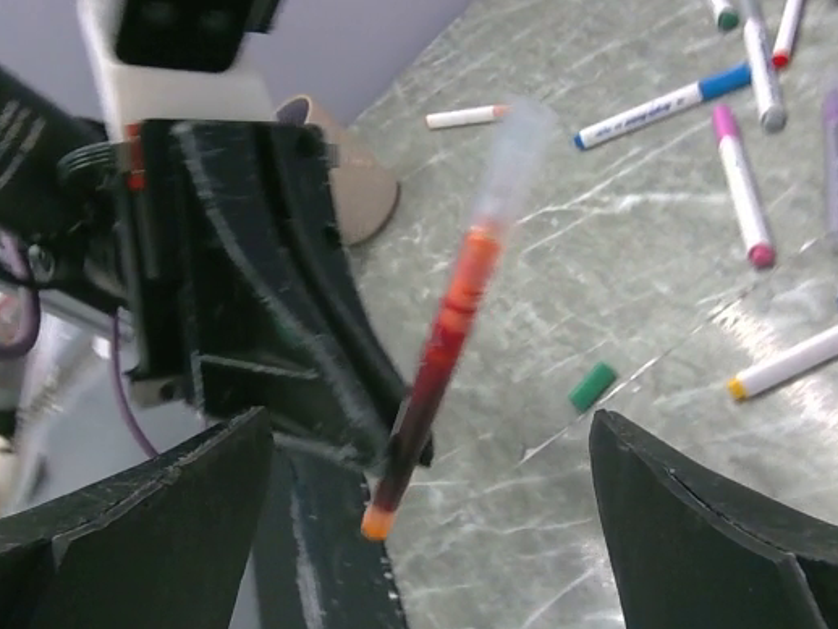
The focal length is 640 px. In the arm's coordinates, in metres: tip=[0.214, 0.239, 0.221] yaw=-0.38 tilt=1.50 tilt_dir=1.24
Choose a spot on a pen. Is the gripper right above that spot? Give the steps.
Pen: pixel (442, 341)
Spot straight below the gripper: (722, 599)
Offset right in the picture ≈ 0.004 m
Offset up in the picture ≈ 0.021 m
Picture right, in the arm's axes = (cos(yaw), sin(yaw)) = (cos(-0.38), sin(-0.38)) = (0.929, -0.371)
Picture up, in the arm's axes = (-sin(yaw), cos(yaw)) = (0.371, 0.929)
Move = offset right · picture right + offset up · picture up = 0.004 · (0.929, -0.371) + 0.021 · (0.371, 0.929) = (0.012, 0.018) m
New position = tip + move = (0.214, 0.239) + (0.012, 0.018) = (0.226, 0.257) m
Distance to move = √(0.012² + 0.018²) = 0.022 m
Lined up (within 0.02 m)? 0.022 ≥ 0.02, so no
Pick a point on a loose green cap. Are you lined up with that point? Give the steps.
Loose green cap: pixel (592, 385)
Spot straight below the gripper: (722, 599)
Offset right in the picture ≈ -0.043 m
Offset up in the picture ≈ 0.124 m
Picture right, in the arm's axes = (cos(yaw), sin(yaw)) = (cos(-0.38), sin(-0.38)) = (0.929, -0.371)
Picture up, in the arm's axes = (-sin(yaw), cos(yaw)) = (0.371, 0.929)
Move = offset right · picture right + offset up · picture up = -0.043 · (0.929, -0.371) + 0.124 · (0.371, 0.929) = (0.006, 0.131) m
New position = tip + move = (0.214, 0.239) + (0.006, 0.131) = (0.220, 0.370) m
Distance to move = √(0.006² + 0.131²) = 0.131 m
Lined up (within 0.02 m)? 0.131 ≥ 0.02, so no
